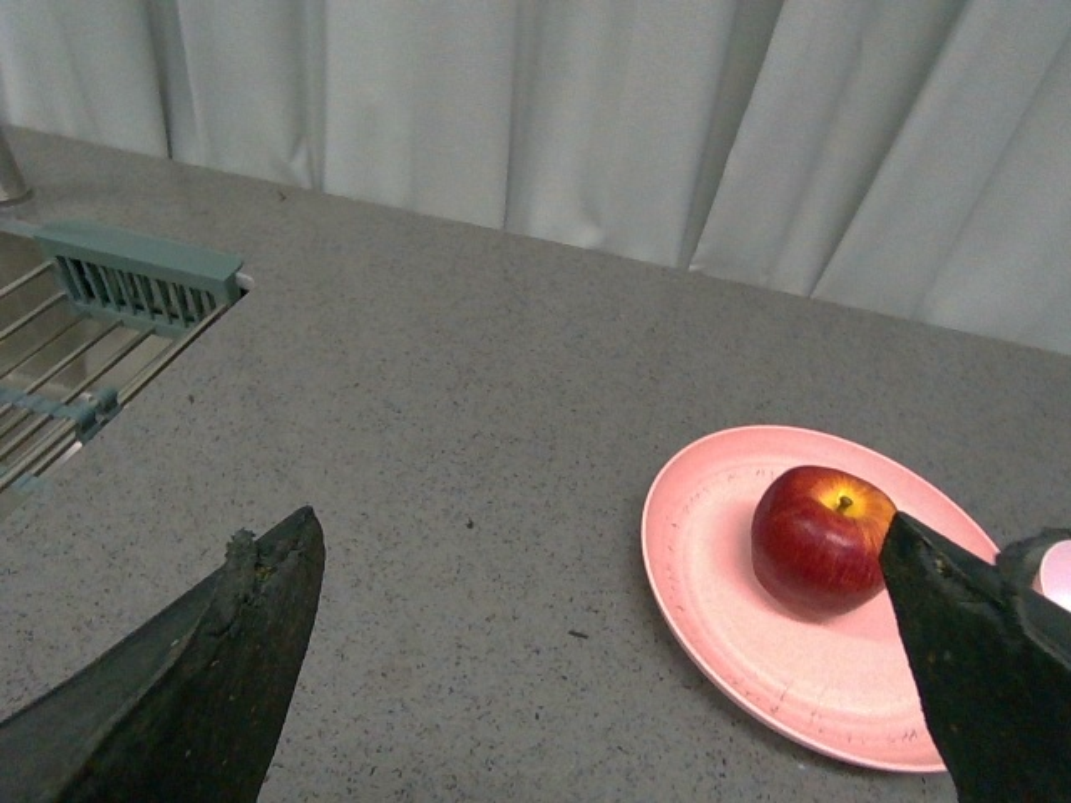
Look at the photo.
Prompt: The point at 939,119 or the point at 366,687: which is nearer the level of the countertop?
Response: The point at 366,687

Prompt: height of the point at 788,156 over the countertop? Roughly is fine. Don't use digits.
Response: Fourteen centimetres

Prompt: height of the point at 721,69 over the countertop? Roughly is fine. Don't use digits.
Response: Twenty centimetres

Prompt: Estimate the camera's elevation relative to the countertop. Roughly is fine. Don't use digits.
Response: Thirty-three centimetres

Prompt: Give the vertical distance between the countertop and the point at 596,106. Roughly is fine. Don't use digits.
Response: Fourteen centimetres

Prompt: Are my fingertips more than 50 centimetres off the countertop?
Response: No

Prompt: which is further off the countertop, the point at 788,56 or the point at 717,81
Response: The point at 788,56

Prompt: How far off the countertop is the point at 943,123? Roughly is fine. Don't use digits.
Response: Nineteen centimetres

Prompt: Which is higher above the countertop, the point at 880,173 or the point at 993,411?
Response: The point at 880,173

